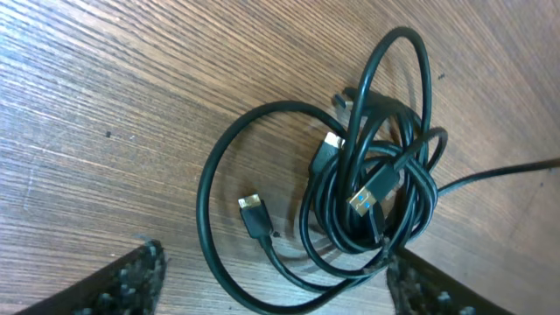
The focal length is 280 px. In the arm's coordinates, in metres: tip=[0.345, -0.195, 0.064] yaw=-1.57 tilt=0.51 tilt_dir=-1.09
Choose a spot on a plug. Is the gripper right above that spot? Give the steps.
Plug: at (254, 210)
Going straight down, the gripper lands at: (219, 189)
Offset right in the image ≈ 0.017 m
Offset up in the image ≈ -0.012 m
Image right, in the arm's axes = (cos(yaw), sin(yaw)) = (cos(-1.57), sin(-1.57)) = (0.001, -1.000)
Image up, in the arm's axes = (-sin(yaw), cos(yaw)) = (1.000, 0.001)
Move = offset right × image right + offset up × image up = 0.017 × (0.001, -1.000) + (-0.012) × (1.000, 0.001) = (-0.012, -0.017) m
Goal = tip + move = (0.345, -0.195) + (-0.012, -0.017) = (0.333, -0.212) m
Distance to move = √((-0.012)² + (-0.017)²) = 0.021 m
Lined up (within 0.02 m)? 0.021 ≥ 0.02, so no
